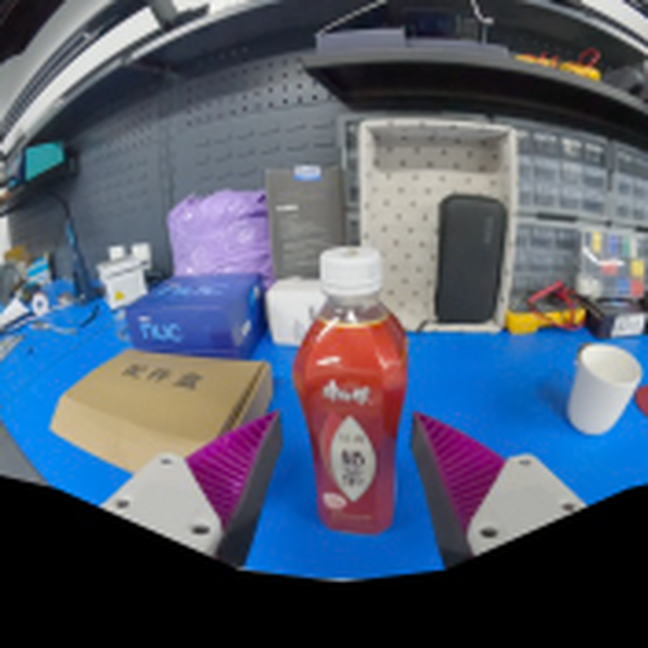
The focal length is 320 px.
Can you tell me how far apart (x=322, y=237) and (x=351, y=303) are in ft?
1.360

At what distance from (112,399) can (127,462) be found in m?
0.069

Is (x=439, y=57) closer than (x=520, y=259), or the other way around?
(x=439, y=57)

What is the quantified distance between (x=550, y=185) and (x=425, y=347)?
396 millimetres

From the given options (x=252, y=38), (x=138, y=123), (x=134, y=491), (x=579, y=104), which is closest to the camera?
(x=134, y=491)

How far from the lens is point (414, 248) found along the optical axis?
0.552 metres

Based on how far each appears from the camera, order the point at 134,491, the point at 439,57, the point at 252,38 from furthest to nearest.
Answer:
the point at 252,38 → the point at 439,57 → the point at 134,491

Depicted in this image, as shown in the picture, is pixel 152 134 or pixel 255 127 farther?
pixel 152 134

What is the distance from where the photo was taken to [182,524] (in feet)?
0.213

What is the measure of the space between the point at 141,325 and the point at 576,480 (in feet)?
1.968

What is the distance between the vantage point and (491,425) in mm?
316

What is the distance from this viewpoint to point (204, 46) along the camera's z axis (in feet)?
1.765

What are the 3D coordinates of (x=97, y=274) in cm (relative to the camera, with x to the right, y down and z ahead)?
(-91.6, -16.8, 104.2)

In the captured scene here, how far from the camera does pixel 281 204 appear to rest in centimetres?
51.2

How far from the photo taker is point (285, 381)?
44.2 cm

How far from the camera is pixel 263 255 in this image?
58.0cm

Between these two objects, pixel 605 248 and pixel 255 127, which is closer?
pixel 605 248

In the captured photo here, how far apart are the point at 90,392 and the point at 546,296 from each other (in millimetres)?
738

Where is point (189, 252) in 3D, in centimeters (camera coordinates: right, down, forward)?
(-26.8, -13.5, 58.7)

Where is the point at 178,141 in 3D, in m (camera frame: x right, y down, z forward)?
(-0.428, -0.503, 0.741)

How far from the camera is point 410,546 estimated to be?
0.202 metres

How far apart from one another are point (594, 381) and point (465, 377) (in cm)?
19.1

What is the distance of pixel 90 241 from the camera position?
987 mm
